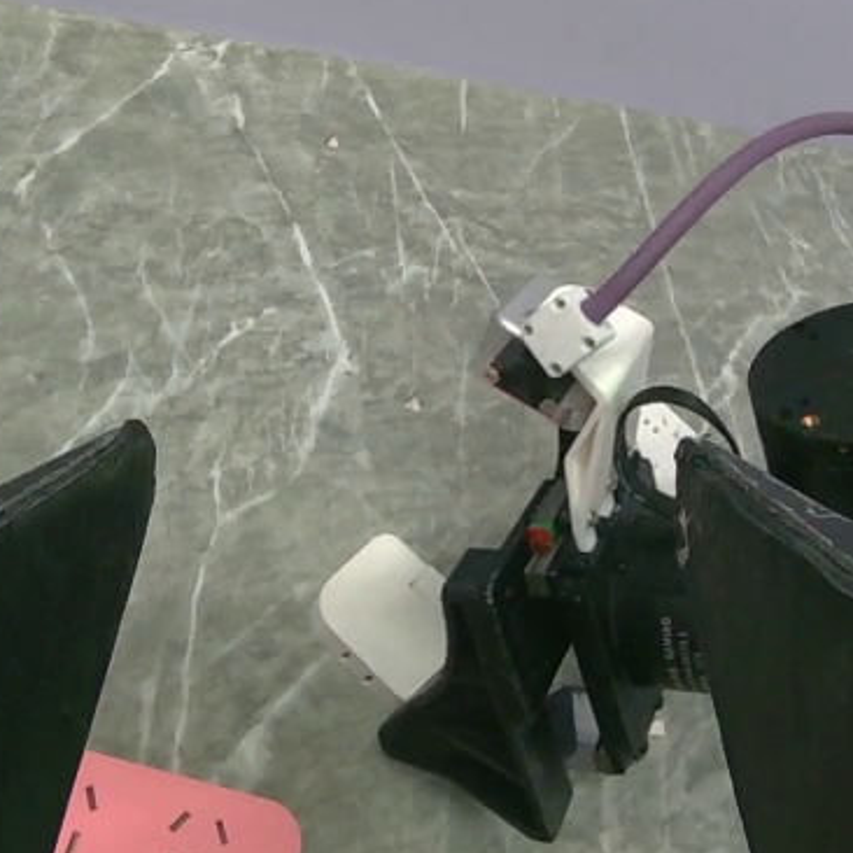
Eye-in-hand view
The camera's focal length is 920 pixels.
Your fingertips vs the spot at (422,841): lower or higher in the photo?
Higher

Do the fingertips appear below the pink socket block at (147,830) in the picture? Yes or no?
No

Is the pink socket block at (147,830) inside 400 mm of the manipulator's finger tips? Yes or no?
Yes

